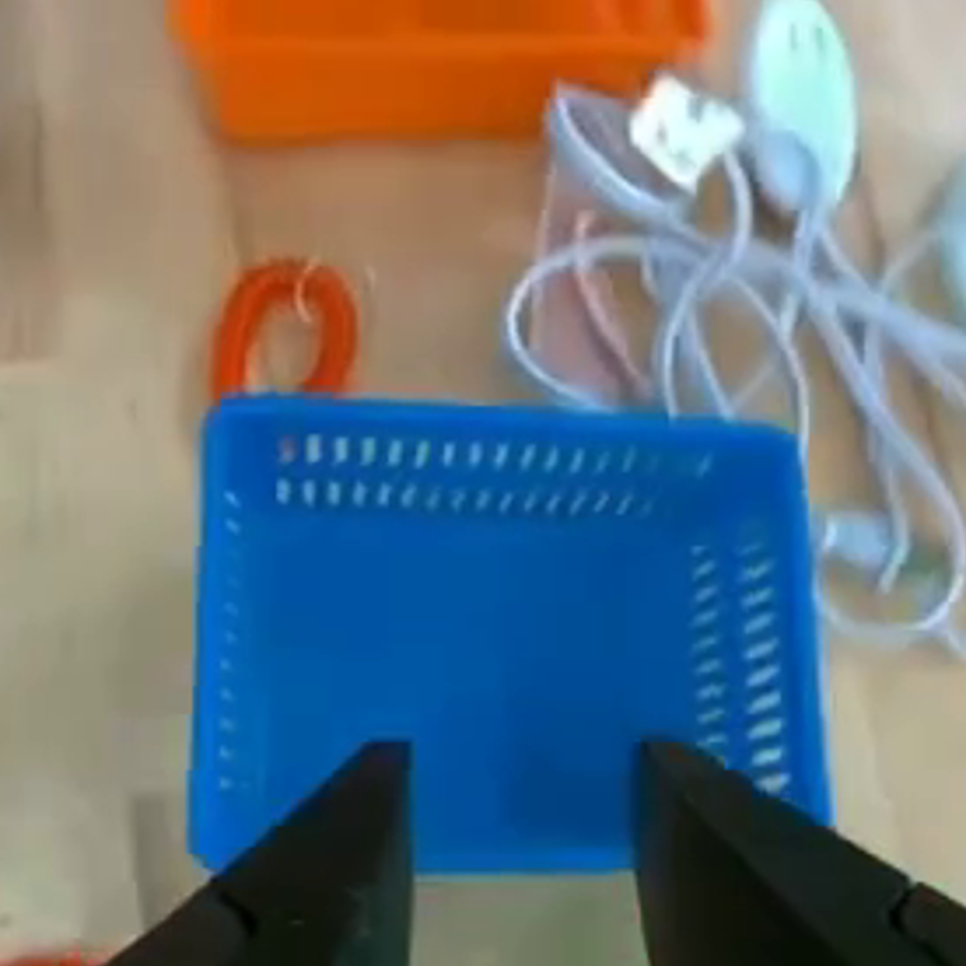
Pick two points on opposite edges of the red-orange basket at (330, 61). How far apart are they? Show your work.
Real size ≈ 13.2 cm
Edge pixels: (194, 64), (666, 64)
Apparent size = 666 - 194 = 472 px
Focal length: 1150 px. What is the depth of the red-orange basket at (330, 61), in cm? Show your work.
Depth = focal length × real size / apparent size = 1150 × 13.2 / 472 = 32.2 cm
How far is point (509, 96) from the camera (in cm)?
34.1
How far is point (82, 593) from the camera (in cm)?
31.7
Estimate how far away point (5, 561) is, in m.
0.315
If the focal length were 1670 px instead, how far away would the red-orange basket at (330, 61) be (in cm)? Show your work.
Depth = focal length × real size / apparent size = 1670 × 13.2 / 472 = 46.7 cm
